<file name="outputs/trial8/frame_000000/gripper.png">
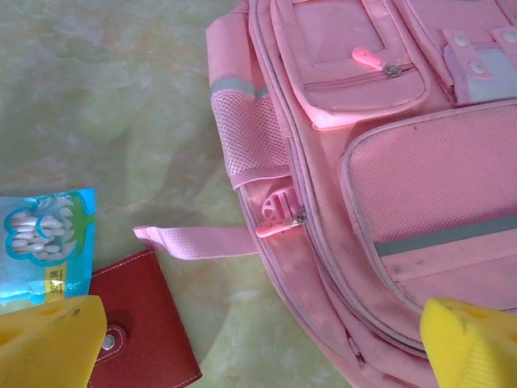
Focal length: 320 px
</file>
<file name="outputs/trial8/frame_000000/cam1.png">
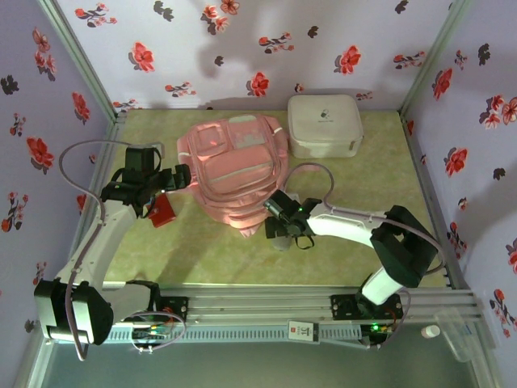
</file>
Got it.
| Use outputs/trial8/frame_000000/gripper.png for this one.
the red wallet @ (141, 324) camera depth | 23.5 cm |
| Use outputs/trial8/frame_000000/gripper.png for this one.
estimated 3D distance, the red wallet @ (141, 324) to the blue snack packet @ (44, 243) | 9.6 cm |
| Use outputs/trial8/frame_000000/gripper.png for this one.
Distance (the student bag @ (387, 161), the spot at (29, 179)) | 29.2 cm |
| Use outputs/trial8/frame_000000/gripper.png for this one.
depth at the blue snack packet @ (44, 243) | 23.8 cm |
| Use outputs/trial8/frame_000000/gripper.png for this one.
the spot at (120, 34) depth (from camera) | 32.4 cm |
